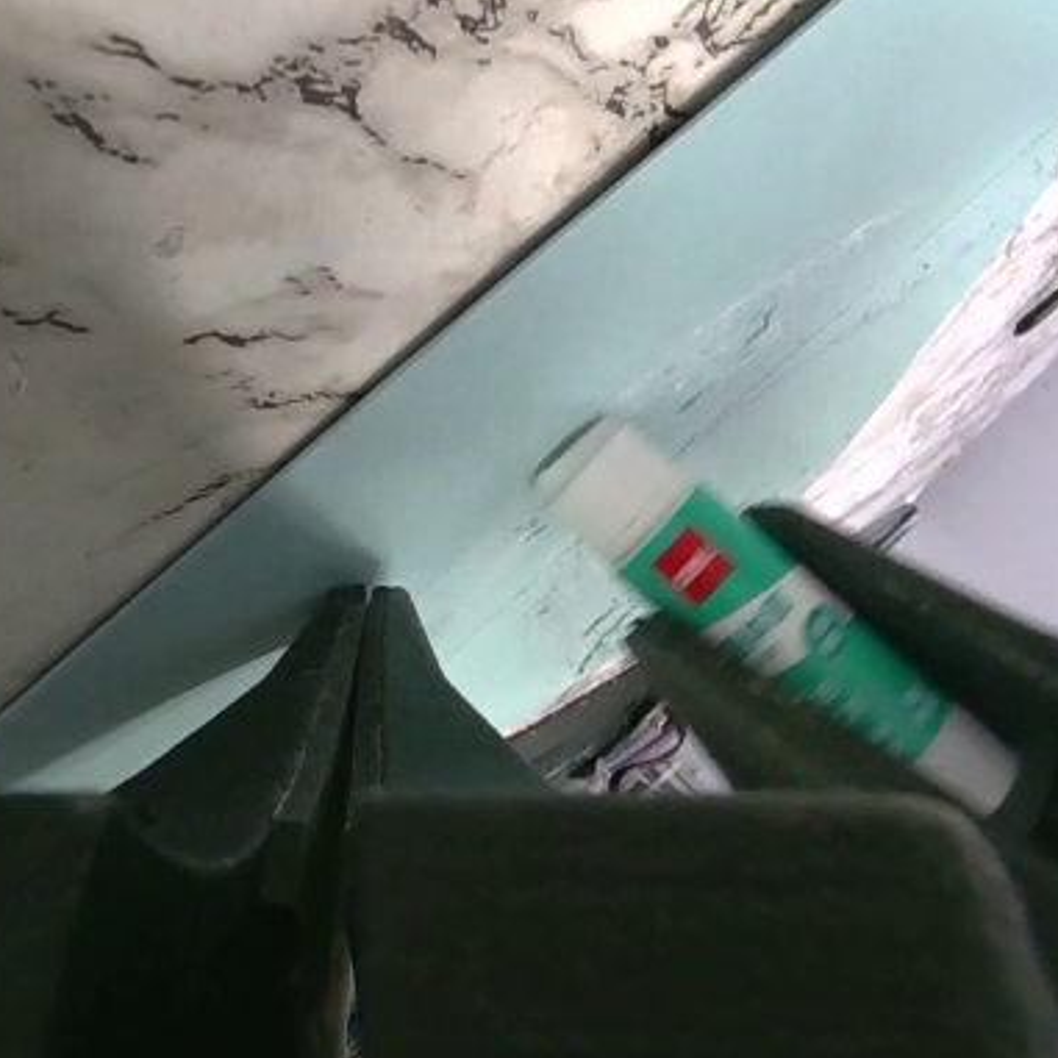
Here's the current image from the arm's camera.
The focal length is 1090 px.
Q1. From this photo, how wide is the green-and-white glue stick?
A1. 1.5 centimeters.

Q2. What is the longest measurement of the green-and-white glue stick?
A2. 7.8 centimeters.

